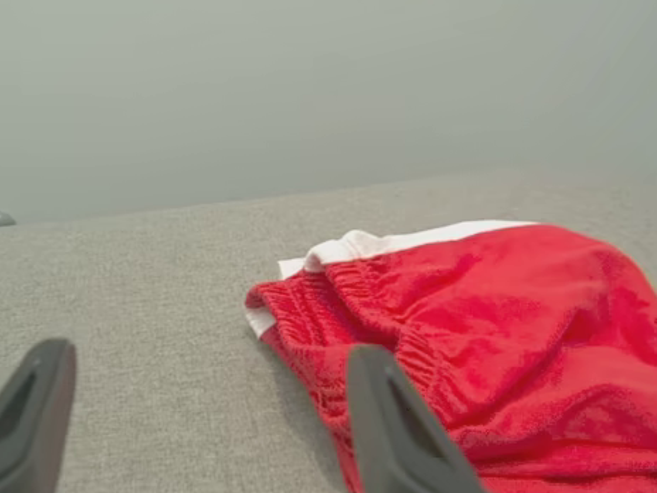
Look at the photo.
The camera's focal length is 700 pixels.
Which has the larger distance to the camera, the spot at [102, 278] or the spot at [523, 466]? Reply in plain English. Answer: The spot at [102, 278] is the more distant one.
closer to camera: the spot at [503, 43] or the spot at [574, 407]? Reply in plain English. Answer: Going with the spot at [574, 407].
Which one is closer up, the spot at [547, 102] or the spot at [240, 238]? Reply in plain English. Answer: It looks like the spot at [240, 238] is nearer.
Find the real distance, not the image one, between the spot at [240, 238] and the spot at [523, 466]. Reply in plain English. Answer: The distance is about 21.9 cm.
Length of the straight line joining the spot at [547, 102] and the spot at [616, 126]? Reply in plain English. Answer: Somewhere around 8.6 cm.
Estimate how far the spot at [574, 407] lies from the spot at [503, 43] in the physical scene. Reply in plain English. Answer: My estimate is 55.9 cm.
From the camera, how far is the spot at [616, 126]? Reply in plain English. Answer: It's roughly 78.5 cm from the lens.
